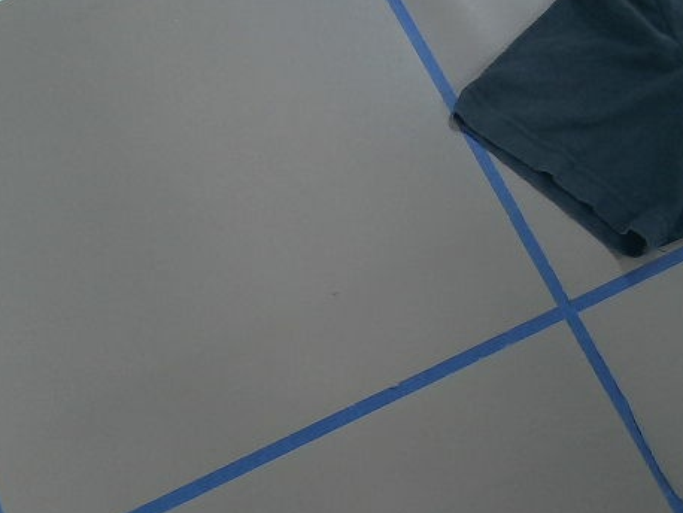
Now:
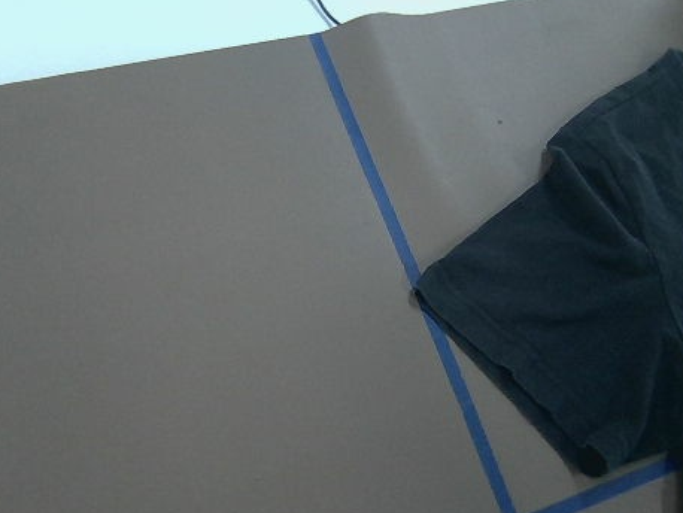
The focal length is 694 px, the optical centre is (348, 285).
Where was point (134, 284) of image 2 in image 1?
[201, 142]
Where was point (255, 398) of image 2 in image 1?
[322, 227]
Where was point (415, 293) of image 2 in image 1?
[453, 116]
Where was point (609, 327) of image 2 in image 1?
[643, 122]
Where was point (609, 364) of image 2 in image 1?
[645, 156]
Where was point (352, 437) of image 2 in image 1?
[412, 249]
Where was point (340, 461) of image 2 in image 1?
[403, 270]
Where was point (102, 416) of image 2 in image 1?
[193, 257]
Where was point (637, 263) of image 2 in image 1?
[667, 57]
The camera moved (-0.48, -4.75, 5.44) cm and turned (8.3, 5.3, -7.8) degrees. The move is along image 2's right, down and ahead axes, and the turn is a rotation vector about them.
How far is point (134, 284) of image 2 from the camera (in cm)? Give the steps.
Match in image 1: (201, 142)
Lens distortion: small
Without the rotation = (201, 142) rotated by (-8.3, -5.3, 7.8) degrees = (151, 219)
Disparity in y = 219 - 284 = -65 px
Pixels from centre = 219 - 285 = -66 px
Depth = (focal length * move down - pixels from centre * move ahead) / disparity = (694 * (-4.75) - (-66) * 5.44) / (-65) = (-3296.5 - (-359.04)) / (-65) = -2937.46 / (-65) = 45.2 cm
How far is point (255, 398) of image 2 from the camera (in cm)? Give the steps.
Match in image 1: (322, 227)
Lens distortion: small
Without the rotation = (322, 227) rotated by (-8.3, -5.3, 7.8) degrees = (259, 320)
Disparity in y = 320 - 398 = -78 px
Pixels from centre = 320 - 285 = 35 px
Depth = (focal length * move down - pixels from centre * move ahead) / disparity = (694 * (-4.75) - 35 * 5.44) / (-78) = (-3296.5 - 190.4) / (-78) = -3486.9 / (-78) = 44.7 cm
